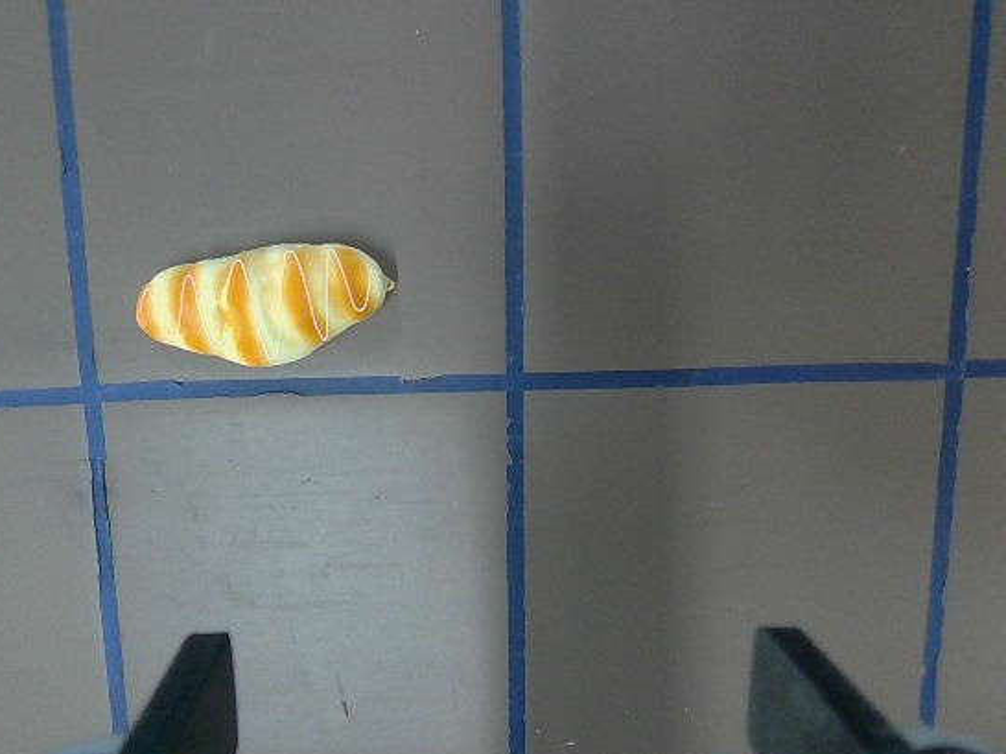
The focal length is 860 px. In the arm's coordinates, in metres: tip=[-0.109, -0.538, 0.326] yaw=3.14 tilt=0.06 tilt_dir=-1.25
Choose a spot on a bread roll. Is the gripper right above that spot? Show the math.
Bread roll: at (262, 305)
Going straight down, the gripper lands at: (478, 422)
Error right in the image ≈ -0.109 m
Error up in the image ≈ 0.068 m
Image right, in the arm's axes = (cos(yaw), sin(yaw)) = (cos(3.14), sin(3.14)) = (-1.000, 0.002)
Image up, in the arm's axes = (-sin(yaw), cos(yaw)) = (-0.002, -1.000)
Move = error right × image right + error up × image up = -0.109 × (-1.000, 0.002) + 0.068 × (-0.002, -1.000) = (0.109, -0.068) m
New position = tip + move = (-0.109, -0.538) + (0.109, -0.068) = (0.000, -0.606) m
Distance to move = √(0.109² + (-0.068)²) = 0.128 m
Lined up (within 0.02 m)? 0.128 ≥ 0.02, so no
